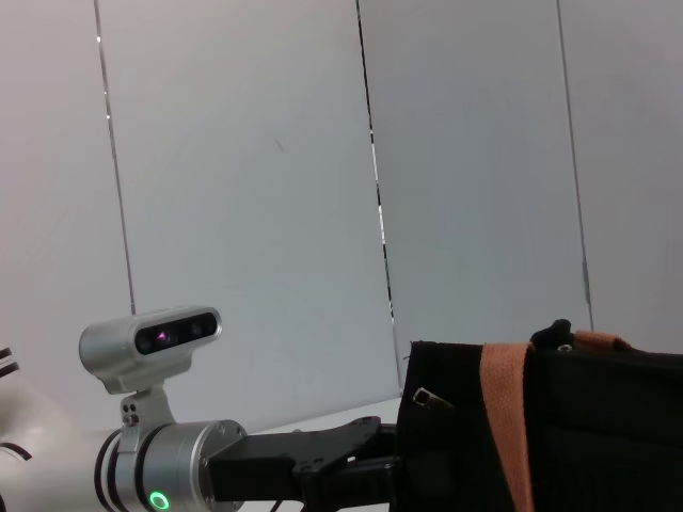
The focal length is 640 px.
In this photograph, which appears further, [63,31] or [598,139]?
[63,31]

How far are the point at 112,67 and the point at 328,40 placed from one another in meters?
0.326

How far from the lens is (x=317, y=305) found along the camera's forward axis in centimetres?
99.7

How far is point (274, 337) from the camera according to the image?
0.970 metres

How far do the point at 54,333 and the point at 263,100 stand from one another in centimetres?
43.5

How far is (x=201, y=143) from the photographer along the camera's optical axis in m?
0.928

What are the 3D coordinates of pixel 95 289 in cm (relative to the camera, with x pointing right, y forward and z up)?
(-33.9, 87.1, -4.3)

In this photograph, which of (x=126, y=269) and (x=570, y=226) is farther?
(x=126, y=269)

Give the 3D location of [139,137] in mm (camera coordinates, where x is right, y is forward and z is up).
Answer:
(-288, 894, 166)

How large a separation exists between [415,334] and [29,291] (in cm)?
54.3

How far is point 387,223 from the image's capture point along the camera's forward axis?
103.1cm

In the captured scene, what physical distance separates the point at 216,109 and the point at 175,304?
0.287 m

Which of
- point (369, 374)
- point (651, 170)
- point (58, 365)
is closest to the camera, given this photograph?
point (651, 170)

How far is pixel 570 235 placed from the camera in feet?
2.367

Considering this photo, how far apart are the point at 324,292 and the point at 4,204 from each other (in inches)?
17.82

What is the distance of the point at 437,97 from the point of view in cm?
89.5

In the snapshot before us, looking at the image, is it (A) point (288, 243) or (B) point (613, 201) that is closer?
(B) point (613, 201)

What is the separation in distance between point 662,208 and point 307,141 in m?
0.534

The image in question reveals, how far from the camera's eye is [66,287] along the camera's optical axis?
857mm

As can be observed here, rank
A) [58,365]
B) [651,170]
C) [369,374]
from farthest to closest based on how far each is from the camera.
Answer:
1. [369,374]
2. [58,365]
3. [651,170]

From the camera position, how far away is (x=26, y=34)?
842mm

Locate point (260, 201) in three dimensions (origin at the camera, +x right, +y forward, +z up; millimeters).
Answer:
(-131, 963, 84)

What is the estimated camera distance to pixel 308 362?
99.2 centimetres
